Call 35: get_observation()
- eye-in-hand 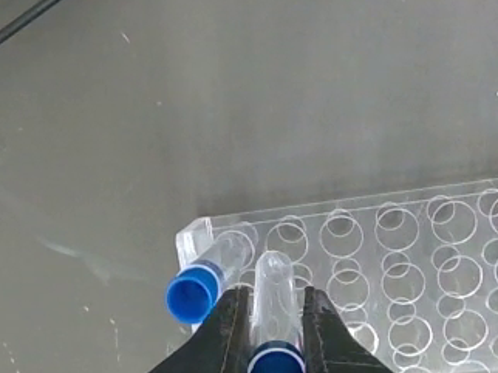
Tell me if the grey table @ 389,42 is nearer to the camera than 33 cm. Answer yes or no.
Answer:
Yes
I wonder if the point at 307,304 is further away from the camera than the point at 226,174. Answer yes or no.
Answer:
No
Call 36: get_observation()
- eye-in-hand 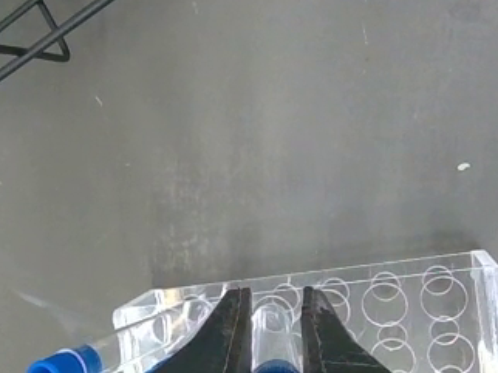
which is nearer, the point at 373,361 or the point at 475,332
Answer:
The point at 373,361
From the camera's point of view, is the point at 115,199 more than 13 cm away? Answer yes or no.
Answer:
Yes
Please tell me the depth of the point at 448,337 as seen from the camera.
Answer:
About 21.5 cm
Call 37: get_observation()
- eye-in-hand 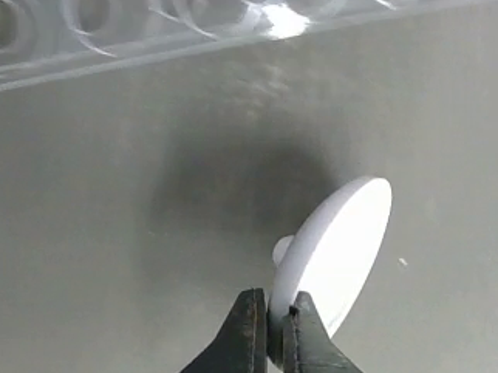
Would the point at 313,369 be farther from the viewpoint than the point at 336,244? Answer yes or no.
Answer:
No
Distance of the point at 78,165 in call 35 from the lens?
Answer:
About 25.0 cm
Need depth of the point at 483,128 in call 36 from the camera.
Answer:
About 21.4 cm
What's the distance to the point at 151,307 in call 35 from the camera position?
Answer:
About 25.3 cm
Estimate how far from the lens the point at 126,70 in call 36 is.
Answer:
About 24.5 cm
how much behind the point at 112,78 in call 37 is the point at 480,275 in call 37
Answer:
About 6.0 cm
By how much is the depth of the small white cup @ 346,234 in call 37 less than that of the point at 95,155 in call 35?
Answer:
10.7 cm
